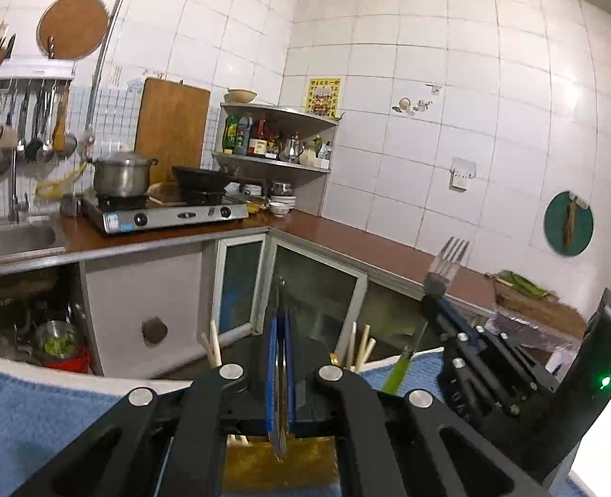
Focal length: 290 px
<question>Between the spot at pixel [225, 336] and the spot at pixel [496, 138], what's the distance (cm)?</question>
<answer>Approximately 179.7 centimetres.</answer>
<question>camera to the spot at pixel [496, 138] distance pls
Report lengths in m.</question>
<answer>Approximately 1.229 metres.</answer>
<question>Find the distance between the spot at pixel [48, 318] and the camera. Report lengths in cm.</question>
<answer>Approximately 83.7 centimetres.</answer>
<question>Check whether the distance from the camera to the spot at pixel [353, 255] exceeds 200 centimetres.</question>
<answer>No.</answer>
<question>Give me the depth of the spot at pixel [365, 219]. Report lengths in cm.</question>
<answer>Approximately 174.3 centimetres.</answer>
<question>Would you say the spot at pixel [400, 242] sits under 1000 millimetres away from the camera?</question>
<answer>No.</answer>
